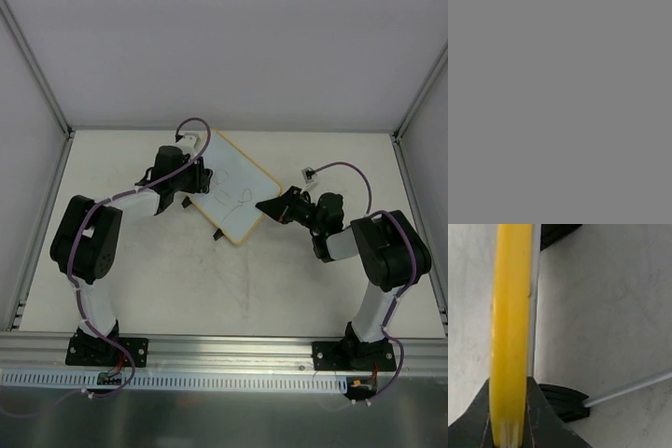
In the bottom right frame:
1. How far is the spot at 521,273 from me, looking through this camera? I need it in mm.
around 87 mm
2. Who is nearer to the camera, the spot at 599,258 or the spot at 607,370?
the spot at 607,370
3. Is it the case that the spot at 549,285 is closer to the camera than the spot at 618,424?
no
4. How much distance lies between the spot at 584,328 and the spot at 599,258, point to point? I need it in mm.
around 51 mm
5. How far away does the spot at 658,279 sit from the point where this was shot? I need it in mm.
around 266 mm
